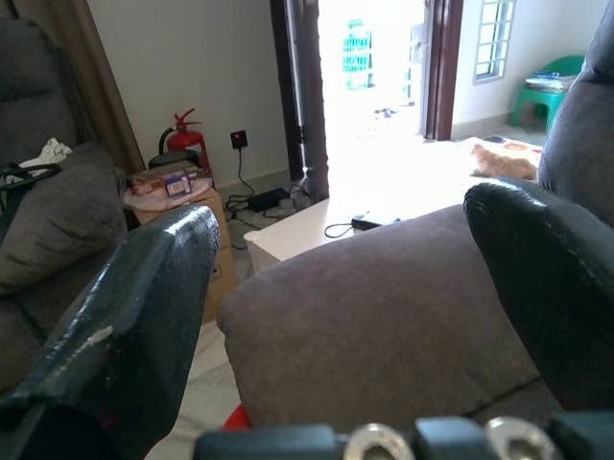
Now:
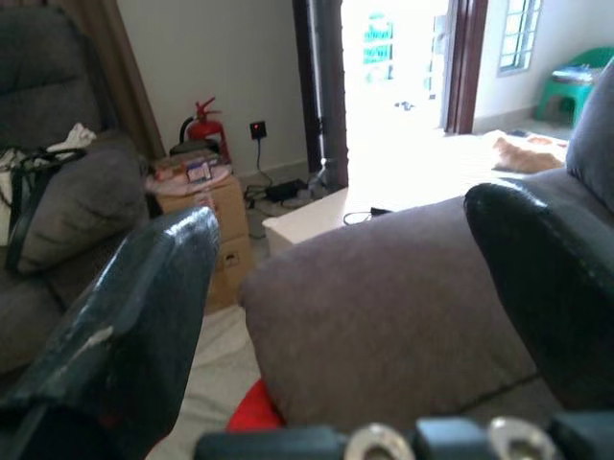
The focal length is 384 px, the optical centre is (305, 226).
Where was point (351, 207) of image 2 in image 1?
[333, 218]
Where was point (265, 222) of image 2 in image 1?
[246, 236]
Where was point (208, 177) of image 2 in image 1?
[188, 191]
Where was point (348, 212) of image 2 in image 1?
[330, 224]
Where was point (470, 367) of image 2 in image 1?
[449, 386]
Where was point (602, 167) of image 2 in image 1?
[572, 181]
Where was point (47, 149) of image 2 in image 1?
[19, 166]
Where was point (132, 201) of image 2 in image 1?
[110, 219]
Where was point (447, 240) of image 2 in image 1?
[424, 258]
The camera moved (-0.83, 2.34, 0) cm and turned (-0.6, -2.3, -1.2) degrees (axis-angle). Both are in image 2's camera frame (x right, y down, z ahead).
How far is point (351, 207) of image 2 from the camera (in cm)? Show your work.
In image 1: (333, 218)
Lens distortion: small
Corrected for the turn = (333, 218) rotated by (0.6, 2.3, 1.2) degrees = (349, 215)
Disparity in y = 215 - 207 = 8 px, too small to triangulate
Depth ≈ 105.5 cm
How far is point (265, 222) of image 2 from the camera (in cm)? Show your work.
In image 1: (246, 236)
Lens distortion: small
Corrected for the turn = (246, 236) rotated by (0.6, 2.3, 1.2) degrees = (262, 231)
Disparity in y = 231 - 222 = 9 px, too small to triangulate
Depth ≈ 104.4 cm
